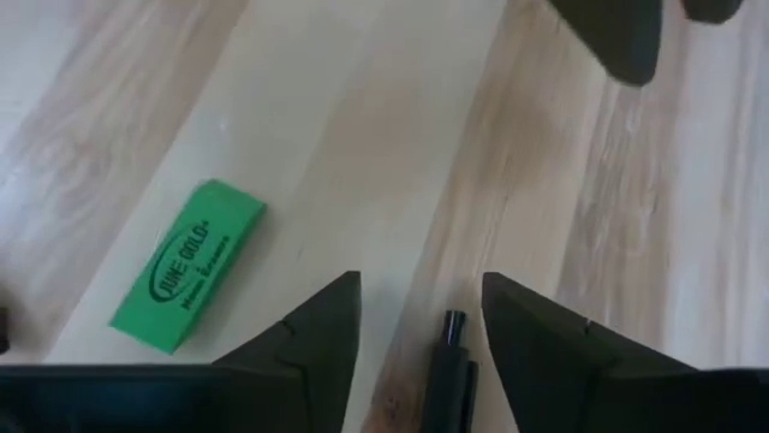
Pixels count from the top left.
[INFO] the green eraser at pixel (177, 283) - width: 2.0 centimeters.
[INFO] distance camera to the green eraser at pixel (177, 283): 10.7 centimeters.
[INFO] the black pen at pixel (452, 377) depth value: 10.9 centimeters.
